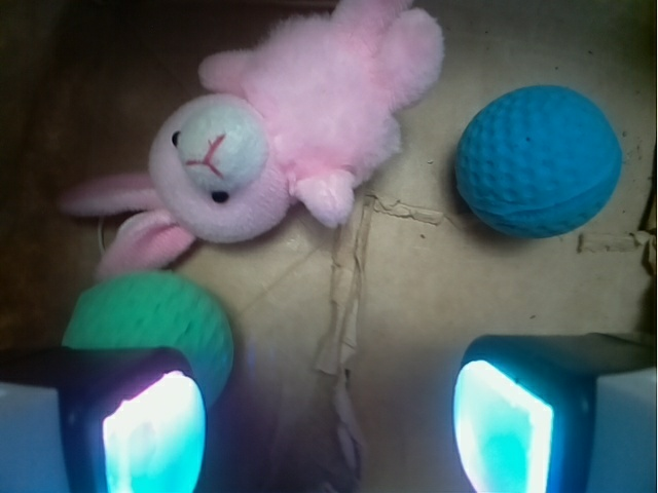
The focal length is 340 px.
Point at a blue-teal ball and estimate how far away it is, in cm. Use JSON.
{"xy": [540, 153], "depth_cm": 7.4}
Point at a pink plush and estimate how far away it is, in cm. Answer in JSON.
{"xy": [295, 125], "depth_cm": 7.6}
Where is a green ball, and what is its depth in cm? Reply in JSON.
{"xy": [142, 303], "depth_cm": 8.0}
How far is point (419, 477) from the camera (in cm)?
10.6
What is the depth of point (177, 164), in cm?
7.6
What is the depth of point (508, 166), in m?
0.078
